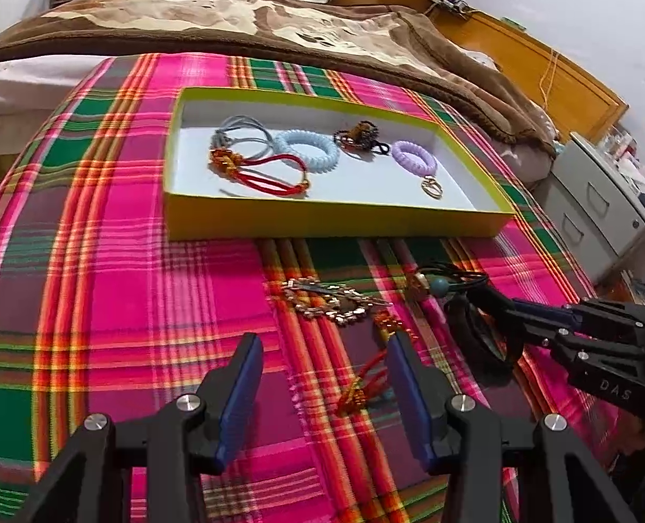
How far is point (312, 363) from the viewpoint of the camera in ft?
0.504

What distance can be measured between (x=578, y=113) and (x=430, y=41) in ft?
2.484

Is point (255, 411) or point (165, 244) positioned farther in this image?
point (165, 244)

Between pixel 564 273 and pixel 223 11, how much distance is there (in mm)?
1171

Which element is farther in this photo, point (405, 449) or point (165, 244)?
point (165, 244)

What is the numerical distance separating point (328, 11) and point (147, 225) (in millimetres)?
1823

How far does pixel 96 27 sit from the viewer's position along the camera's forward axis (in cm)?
44.7

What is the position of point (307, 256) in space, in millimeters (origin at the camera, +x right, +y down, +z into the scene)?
(-9, -3, 197)

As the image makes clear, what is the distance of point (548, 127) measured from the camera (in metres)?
1.024

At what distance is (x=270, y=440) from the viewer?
0.123 m

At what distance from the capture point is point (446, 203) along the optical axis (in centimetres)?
28.6

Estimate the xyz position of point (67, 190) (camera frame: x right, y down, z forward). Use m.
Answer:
(-0.171, -0.047, 0.165)

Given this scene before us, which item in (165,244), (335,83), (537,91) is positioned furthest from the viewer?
(537,91)

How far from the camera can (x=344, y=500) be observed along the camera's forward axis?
0.113m

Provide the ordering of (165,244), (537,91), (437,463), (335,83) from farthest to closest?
(537,91) > (335,83) > (165,244) > (437,463)

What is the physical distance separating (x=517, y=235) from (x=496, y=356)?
0.180 meters

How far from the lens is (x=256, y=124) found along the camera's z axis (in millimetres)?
257

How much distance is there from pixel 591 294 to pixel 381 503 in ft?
1.148

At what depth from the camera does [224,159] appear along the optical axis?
21.4cm

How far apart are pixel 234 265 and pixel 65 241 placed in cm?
10.6

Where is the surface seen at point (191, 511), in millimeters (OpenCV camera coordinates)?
(-25, 48, 45)

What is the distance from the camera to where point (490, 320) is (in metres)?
0.208

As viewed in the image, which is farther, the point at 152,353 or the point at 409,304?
the point at 409,304
